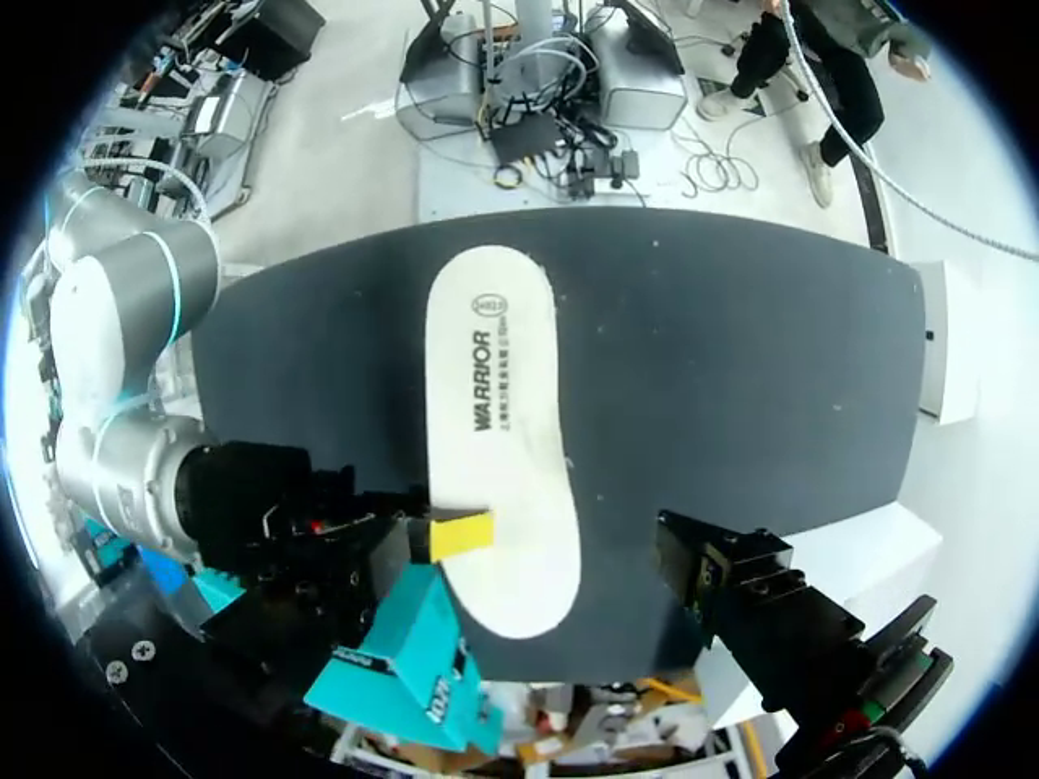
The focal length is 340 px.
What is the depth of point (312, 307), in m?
0.32
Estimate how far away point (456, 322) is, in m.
0.17
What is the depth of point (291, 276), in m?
0.32
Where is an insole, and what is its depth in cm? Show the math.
Pixel: (492, 352)
Edges: (429, 450), (561, 436)
Apparent size = sqrt((561 - 429)^2 + (450 - 436)^2) = 133 px
Actual size ≈ 6.9 cm
Depth = focal length * actual size / apparent size = 340 * 6.9 / 133 = 17.6 cm
